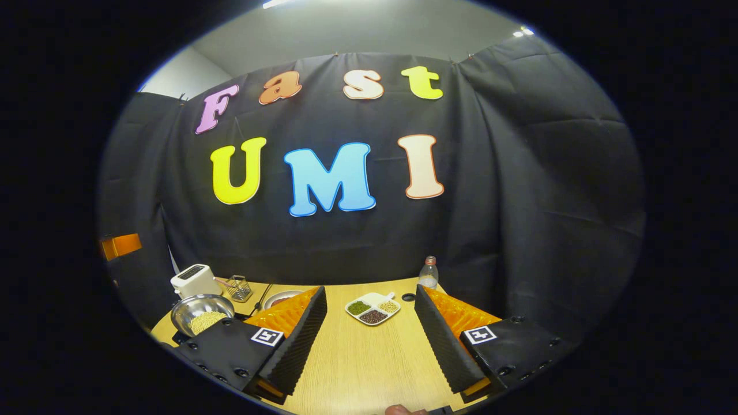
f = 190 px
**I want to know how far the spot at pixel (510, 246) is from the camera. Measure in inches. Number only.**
24.4

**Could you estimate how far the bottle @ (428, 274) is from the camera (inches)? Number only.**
20.2

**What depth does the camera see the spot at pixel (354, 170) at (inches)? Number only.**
28.8

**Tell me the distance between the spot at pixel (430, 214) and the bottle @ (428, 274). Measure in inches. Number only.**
13.9

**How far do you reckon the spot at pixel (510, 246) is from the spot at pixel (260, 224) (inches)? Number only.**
43.1

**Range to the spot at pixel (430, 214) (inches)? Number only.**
31.1

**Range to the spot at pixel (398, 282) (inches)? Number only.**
29.1

